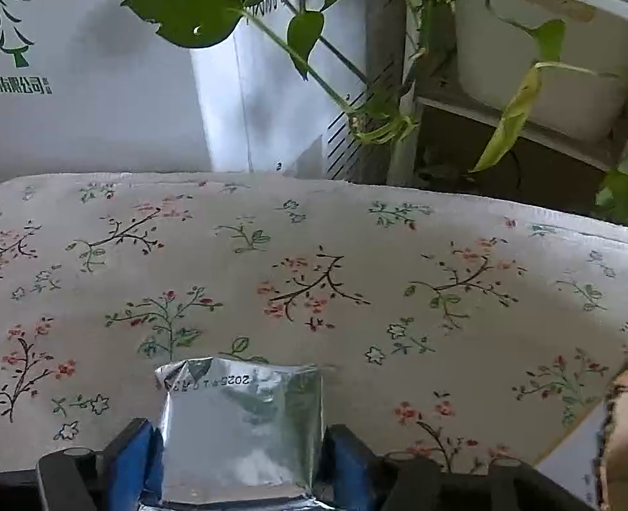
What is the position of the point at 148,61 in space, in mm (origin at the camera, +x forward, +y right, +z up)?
(273, -98, 124)

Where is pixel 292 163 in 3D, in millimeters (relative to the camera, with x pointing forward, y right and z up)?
(409, -17, 78)

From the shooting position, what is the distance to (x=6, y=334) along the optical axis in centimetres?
21.6

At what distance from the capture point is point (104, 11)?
256 millimetres

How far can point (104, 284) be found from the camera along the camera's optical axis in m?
0.243

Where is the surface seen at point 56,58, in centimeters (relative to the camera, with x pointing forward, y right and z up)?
(30.2, -18.3, 15.4)

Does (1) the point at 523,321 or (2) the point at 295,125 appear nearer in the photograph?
(1) the point at 523,321

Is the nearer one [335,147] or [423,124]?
[335,147]

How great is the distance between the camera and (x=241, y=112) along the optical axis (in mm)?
320

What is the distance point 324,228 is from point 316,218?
0.41 inches

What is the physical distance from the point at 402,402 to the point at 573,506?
0.429 feet

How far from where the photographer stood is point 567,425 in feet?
0.613

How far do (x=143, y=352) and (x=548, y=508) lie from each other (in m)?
0.186

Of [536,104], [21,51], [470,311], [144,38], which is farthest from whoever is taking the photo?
[536,104]

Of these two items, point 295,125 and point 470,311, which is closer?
point 470,311

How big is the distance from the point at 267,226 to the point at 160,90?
0.374 feet

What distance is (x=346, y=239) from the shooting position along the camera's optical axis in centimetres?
26.9

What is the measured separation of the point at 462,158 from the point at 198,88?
0.519 meters

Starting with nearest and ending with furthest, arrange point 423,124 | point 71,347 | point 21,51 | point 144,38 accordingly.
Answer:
1. point 71,347
2. point 144,38
3. point 21,51
4. point 423,124

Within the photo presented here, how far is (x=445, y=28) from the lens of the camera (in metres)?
0.475

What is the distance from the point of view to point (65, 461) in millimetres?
80

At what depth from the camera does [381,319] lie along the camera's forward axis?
0.230 metres

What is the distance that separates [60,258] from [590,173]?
579 mm
